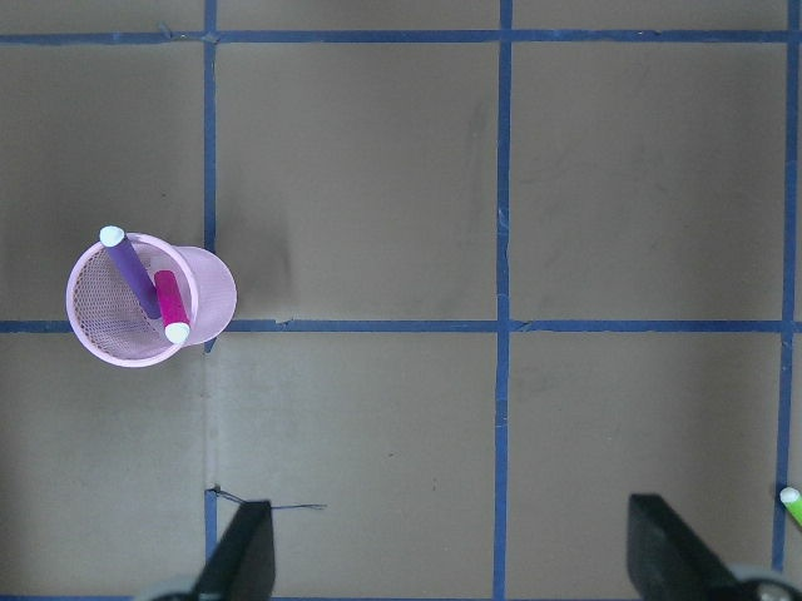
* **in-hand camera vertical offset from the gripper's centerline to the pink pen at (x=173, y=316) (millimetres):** up by 23
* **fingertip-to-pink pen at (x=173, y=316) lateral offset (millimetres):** left by 164
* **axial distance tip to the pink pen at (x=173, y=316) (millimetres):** 226
